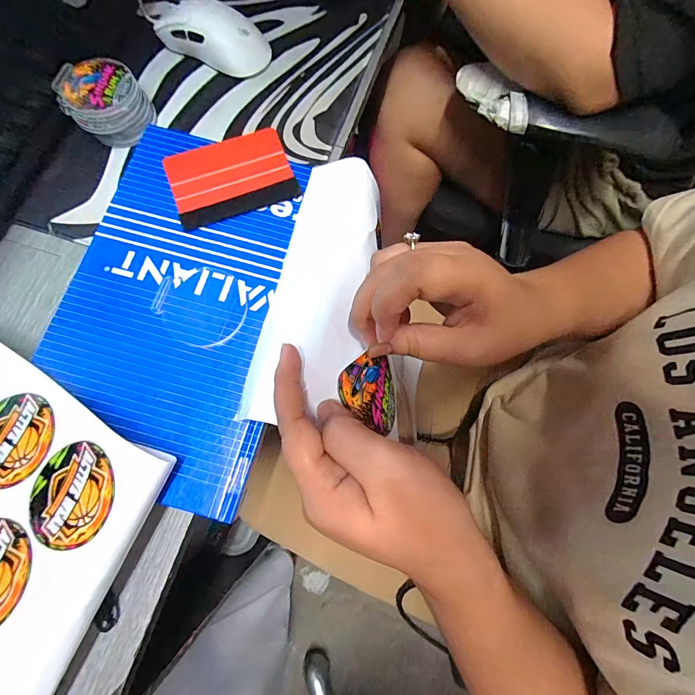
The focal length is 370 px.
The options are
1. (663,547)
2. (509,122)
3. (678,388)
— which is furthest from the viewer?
(509,122)

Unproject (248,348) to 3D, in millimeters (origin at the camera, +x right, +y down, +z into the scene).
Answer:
(-75, 1, 276)

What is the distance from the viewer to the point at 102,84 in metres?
0.335

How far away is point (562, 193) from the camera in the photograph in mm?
573

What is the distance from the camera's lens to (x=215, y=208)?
0.992ft

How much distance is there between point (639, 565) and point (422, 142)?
578 mm

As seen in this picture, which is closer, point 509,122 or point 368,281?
point 368,281

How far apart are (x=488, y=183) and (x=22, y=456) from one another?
2.200 ft

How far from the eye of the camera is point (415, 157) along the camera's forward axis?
59.1 cm

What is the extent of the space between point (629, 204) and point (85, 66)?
2.325 feet

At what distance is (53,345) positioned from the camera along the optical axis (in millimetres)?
274

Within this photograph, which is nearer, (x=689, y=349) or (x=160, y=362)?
(x=689, y=349)

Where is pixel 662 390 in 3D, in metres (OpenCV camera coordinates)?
(0.187, 0.026, 0.217)

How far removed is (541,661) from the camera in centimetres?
20.1

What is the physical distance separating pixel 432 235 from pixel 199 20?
0.525 m

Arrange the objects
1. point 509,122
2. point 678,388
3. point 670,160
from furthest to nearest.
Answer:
point 670,160 → point 509,122 → point 678,388

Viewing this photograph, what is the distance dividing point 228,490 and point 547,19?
0.513m

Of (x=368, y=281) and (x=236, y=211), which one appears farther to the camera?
(x=236, y=211)

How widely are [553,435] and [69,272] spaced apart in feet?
1.403

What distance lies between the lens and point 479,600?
18.0cm

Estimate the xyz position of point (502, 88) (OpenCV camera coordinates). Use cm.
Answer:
(17.7, -29.6, 41.7)

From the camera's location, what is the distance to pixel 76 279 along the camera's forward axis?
0.946 ft

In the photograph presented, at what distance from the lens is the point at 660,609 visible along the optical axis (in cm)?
16.6
